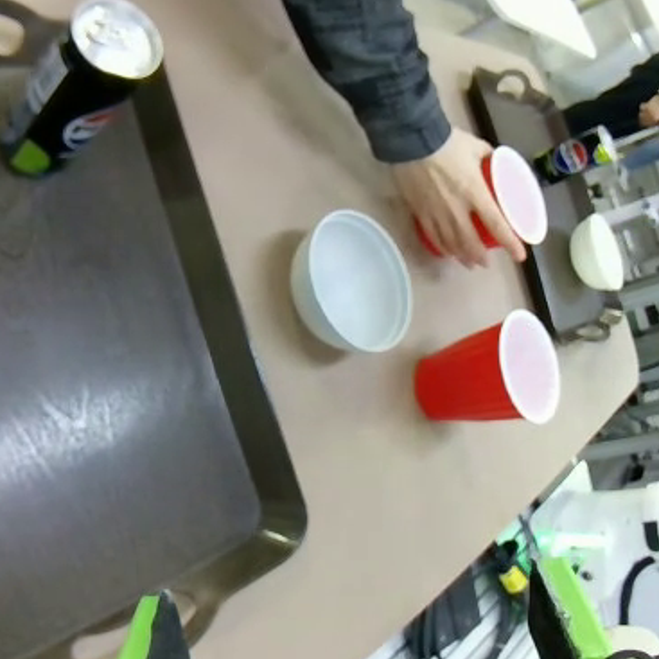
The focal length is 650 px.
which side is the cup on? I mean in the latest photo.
right

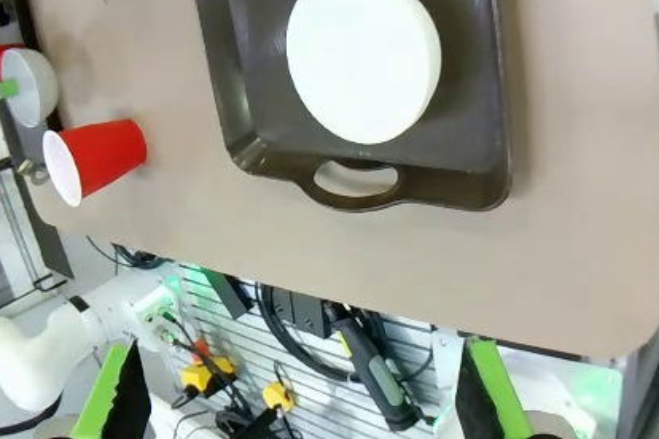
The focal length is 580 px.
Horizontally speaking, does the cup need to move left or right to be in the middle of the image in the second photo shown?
right

